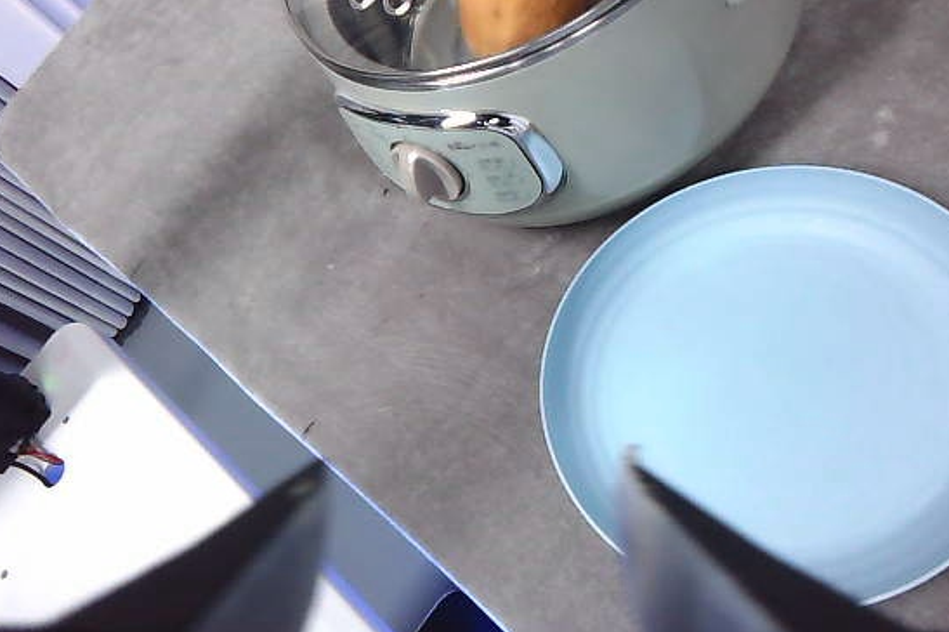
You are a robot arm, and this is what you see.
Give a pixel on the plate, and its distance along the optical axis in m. (791, 372), 0.346 m
